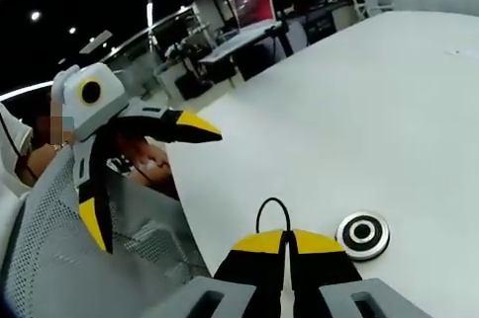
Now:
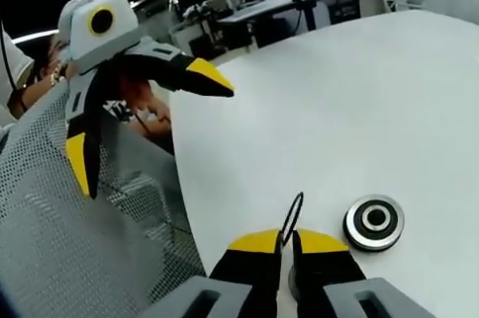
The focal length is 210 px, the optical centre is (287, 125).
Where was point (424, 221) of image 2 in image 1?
[410, 225]
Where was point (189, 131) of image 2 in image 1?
[188, 176]
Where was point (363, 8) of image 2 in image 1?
[337, 19]
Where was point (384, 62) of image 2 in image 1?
[359, 77]
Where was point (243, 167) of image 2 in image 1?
[242, 203]
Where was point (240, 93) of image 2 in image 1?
[229, 132]
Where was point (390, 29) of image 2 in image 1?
[363, 38]
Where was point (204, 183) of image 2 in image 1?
[209, 222]
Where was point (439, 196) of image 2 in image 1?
[424, 198]
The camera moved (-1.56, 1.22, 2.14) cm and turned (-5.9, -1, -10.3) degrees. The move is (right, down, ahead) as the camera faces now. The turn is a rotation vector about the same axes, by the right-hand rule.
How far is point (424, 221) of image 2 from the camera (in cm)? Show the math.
In image 1: (410, 225)
Lens distortion: too large to triangulate
Depth ≈ 12.6 cm
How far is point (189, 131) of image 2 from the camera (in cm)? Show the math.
In image 1: (188, 176)
Lens distortion: too large to triangulate
Depth ≈ 29.2 cm
